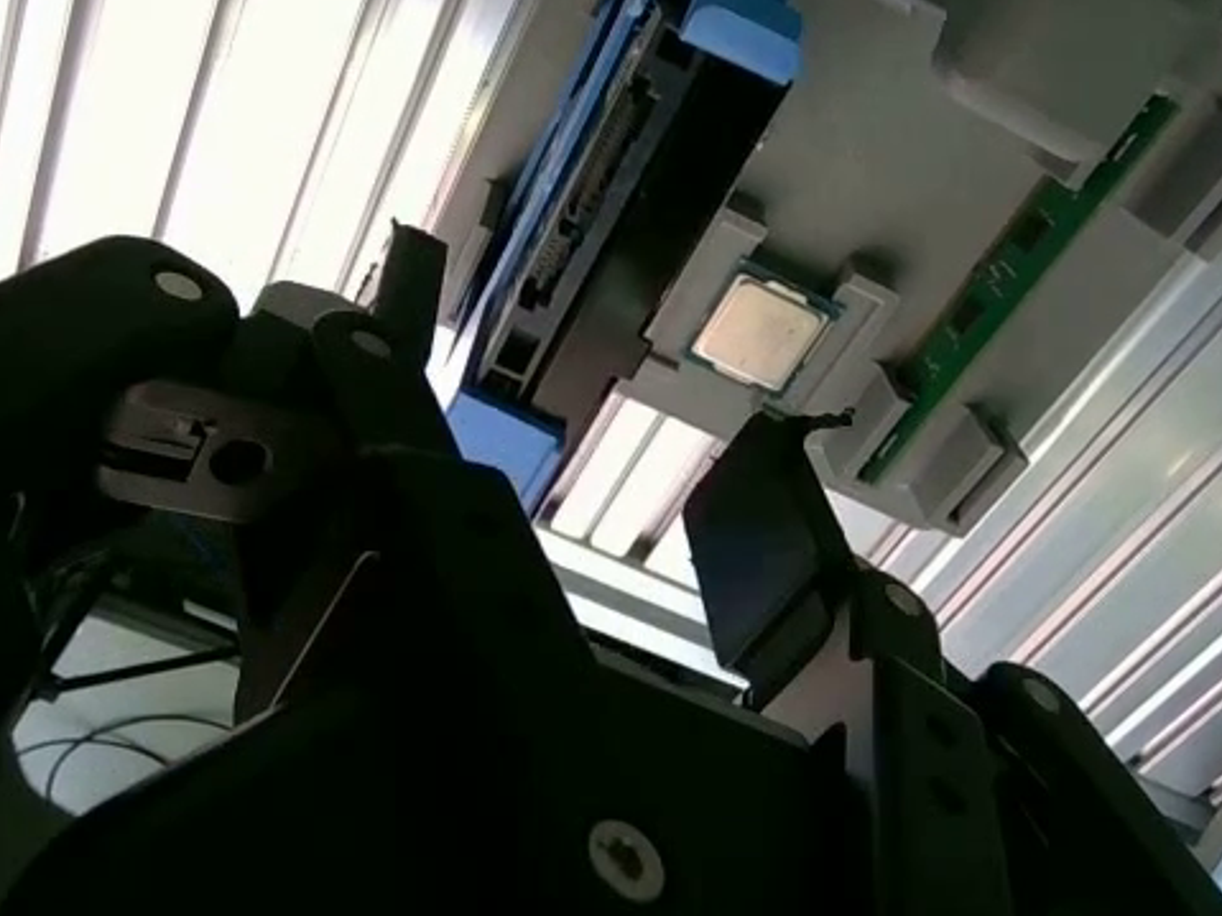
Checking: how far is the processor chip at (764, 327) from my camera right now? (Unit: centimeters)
30.6 cm.
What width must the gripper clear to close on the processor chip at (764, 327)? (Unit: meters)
0.032 m.
